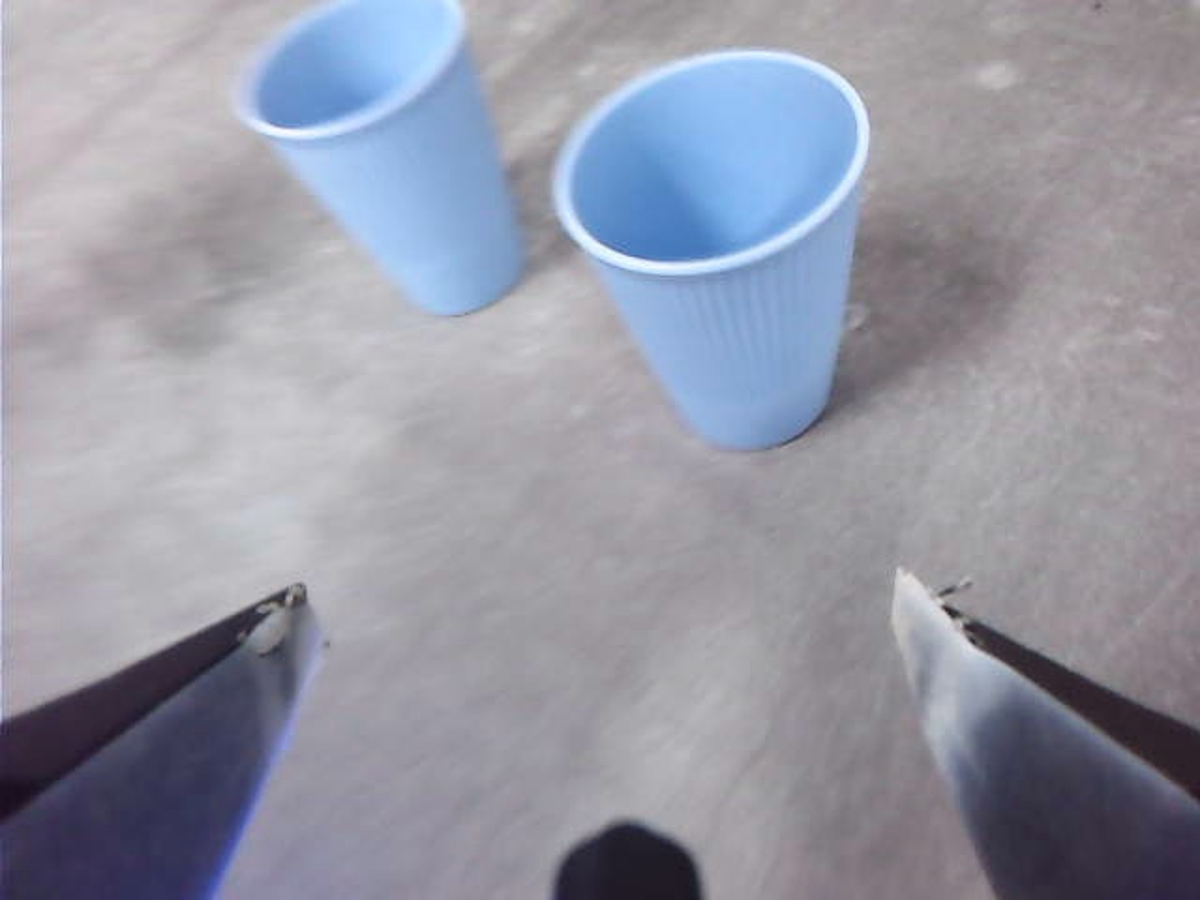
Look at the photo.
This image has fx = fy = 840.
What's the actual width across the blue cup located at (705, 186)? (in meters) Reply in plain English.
Somewhere near 0.078 meters.
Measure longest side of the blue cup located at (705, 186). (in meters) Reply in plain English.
It measures roughly 0.109 meters.
